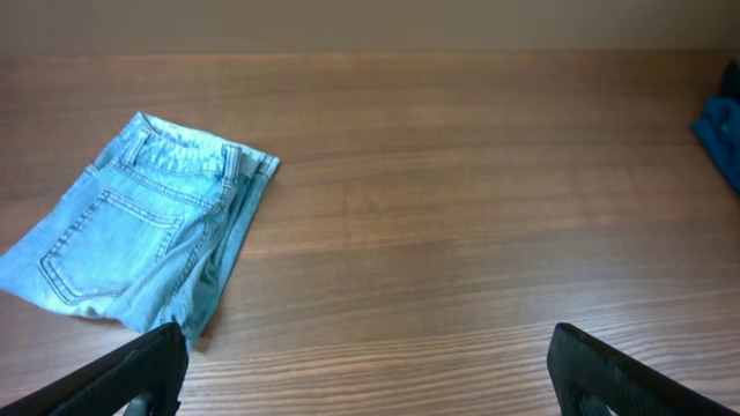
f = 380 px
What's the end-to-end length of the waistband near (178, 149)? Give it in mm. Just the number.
195
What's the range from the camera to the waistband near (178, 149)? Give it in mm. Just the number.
479
